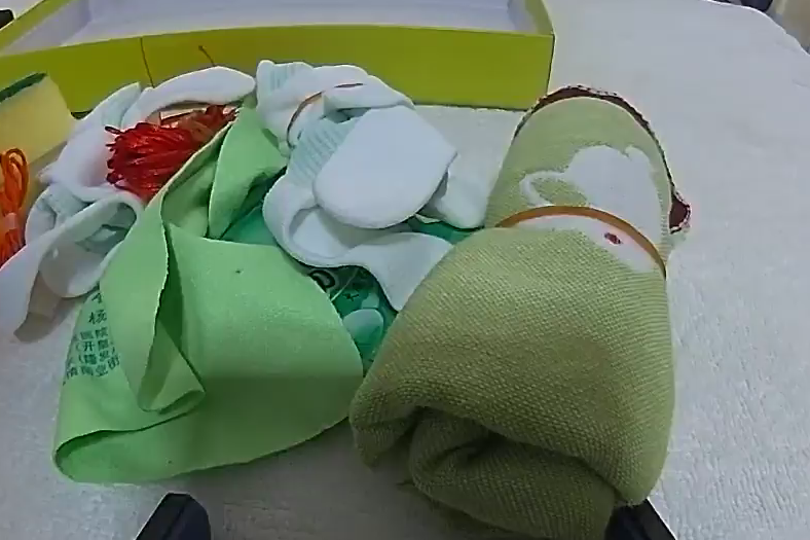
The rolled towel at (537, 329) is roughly 5.0 cm across.
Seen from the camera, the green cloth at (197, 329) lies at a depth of 12.8 cm.
